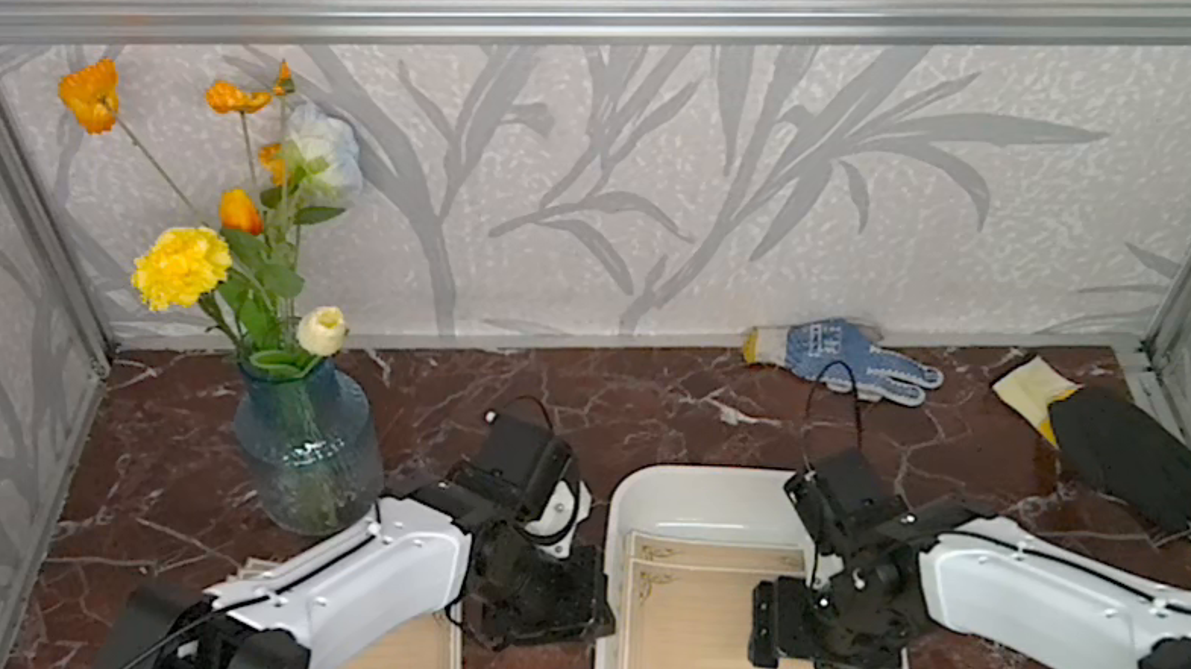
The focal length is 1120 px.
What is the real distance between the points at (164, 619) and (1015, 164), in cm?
92.9
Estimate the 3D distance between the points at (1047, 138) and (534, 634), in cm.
69.7
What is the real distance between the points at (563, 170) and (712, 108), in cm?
15.8
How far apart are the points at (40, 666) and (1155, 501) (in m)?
1.06
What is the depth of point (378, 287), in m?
1.22
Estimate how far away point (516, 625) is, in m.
0.83
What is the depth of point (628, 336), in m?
1.27
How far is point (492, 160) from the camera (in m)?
1.10
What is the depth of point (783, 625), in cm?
85.6
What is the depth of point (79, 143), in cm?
107.7
